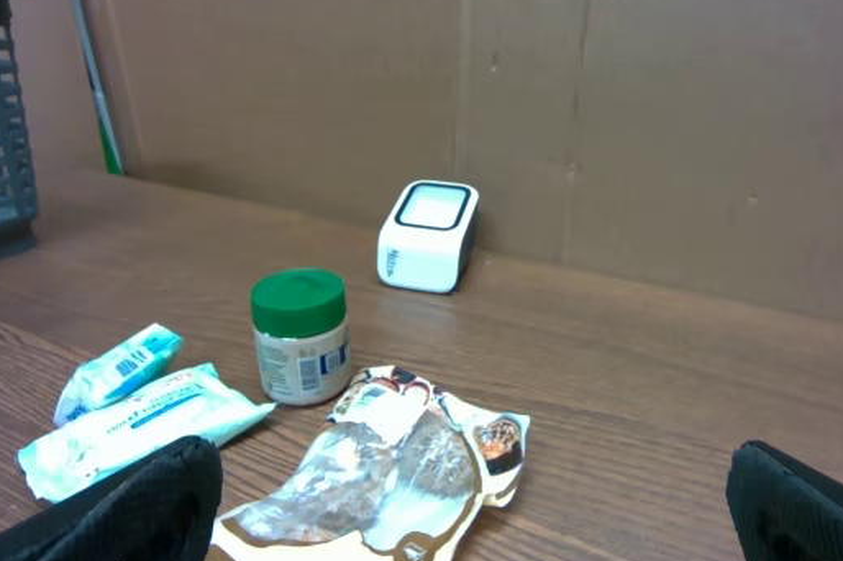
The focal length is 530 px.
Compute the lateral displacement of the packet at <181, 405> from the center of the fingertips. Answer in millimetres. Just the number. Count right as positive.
-194
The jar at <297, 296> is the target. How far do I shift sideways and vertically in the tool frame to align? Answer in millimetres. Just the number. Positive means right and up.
-127, -100
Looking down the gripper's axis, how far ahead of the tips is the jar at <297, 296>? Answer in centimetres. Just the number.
25.8
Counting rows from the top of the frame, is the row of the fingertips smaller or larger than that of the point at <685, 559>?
smaller
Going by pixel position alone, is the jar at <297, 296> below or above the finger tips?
above
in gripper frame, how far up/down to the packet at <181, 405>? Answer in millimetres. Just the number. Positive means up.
-152
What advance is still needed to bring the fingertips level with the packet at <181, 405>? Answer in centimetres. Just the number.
20.3
